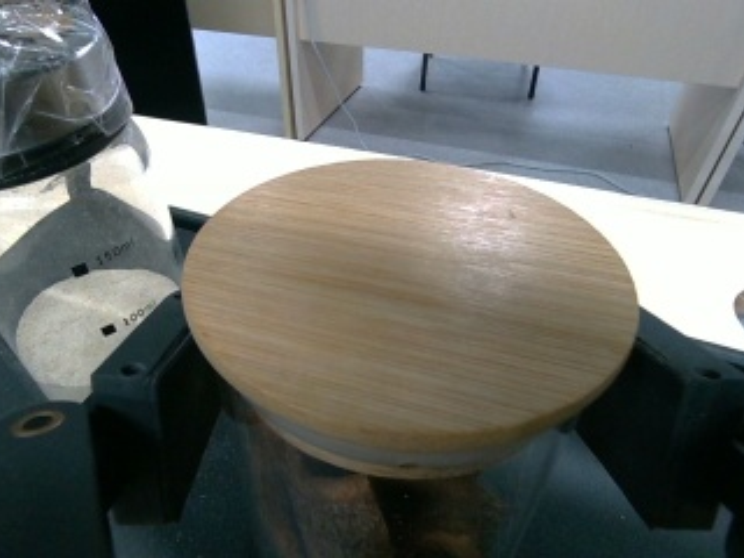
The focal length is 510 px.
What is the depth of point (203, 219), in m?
0.237
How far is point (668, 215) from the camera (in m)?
0.265
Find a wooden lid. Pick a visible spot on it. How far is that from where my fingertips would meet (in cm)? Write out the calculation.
Where the fingertips would meet: at (383, 309), depth ≈ 11.2 cm
Wooden lid: at (410, 303), depth ≈ 5.9 cm
Ahead = object depth − fingertip depth = 5.9 − 11.2 = -5.3 cm
Right of the fingertips ≈ -0.1 cm
Down from the fingertips ≈ -0.4 cm
Straight-line distance = √(ahead² + right² + down²) = √((-5.3)² + (-0.1)² + (-0.4)²) = 5.3 cm
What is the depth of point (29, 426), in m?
0.061
